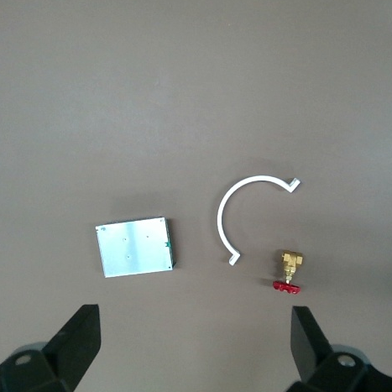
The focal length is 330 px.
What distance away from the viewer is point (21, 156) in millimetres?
647

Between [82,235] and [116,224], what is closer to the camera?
[116,224]

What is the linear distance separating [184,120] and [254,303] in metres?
0.376

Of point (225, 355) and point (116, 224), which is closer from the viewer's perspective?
point (116, 224)

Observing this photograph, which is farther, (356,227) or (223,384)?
(223,384)

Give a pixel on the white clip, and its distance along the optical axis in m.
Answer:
[221,218], 0.599 m

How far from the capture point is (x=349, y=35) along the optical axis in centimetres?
56.2

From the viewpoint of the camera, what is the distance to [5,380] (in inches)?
3.87

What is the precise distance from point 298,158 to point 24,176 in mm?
527

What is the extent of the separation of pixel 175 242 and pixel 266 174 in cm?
21.7

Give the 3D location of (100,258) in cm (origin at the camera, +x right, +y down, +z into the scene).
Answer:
(-18.8, 12.3, 65.0)

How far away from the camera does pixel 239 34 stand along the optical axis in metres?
0.582

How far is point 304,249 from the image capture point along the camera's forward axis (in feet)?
1.987

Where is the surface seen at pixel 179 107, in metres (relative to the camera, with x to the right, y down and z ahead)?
(-0.029, -0.162, 0.606)

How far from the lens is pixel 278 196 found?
60.2 centimetres

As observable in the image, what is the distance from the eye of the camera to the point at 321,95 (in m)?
0.576

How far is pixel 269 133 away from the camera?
0.593 m

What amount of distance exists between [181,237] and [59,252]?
0.246 metres
